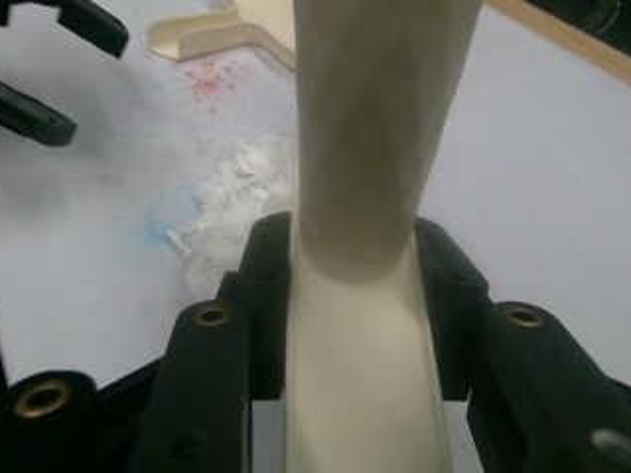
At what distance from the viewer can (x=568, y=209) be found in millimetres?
275

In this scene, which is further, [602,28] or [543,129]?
[602,28]

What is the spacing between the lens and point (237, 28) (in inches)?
13.72

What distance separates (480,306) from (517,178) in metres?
0.24

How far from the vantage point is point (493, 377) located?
72 mm

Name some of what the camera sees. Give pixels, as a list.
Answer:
- brush (363, 148)

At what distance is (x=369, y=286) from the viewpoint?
0.09m

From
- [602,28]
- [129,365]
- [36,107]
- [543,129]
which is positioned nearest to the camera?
[129,365]

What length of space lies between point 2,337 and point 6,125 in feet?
0.35

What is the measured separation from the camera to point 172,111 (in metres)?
0.30

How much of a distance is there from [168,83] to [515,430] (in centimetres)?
32.6

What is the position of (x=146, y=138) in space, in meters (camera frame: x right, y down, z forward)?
(-0.111, -0.064, 0.281)

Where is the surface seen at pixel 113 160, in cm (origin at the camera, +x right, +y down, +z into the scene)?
(-12.7, -4.8, 26.6)

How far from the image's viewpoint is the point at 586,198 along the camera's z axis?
0.28 meters

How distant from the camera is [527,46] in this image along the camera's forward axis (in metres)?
0.41

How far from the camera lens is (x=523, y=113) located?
0.34 m

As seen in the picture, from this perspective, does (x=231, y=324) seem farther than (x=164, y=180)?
No

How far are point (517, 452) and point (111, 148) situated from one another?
0.28 m
